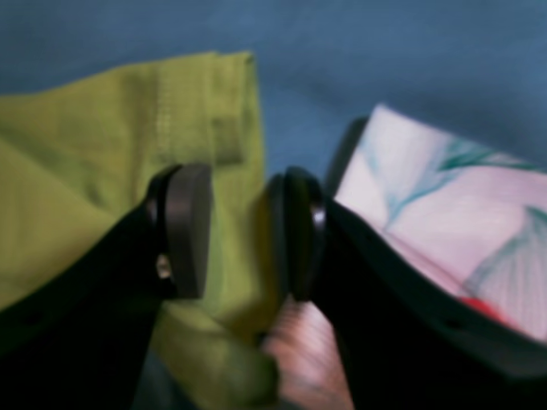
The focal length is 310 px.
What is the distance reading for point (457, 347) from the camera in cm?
5.1

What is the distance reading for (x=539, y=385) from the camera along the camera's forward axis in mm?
43

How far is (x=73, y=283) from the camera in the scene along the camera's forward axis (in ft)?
0.203

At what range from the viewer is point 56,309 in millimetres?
55

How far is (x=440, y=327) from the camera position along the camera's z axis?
55mm

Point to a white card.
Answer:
(477, 228)
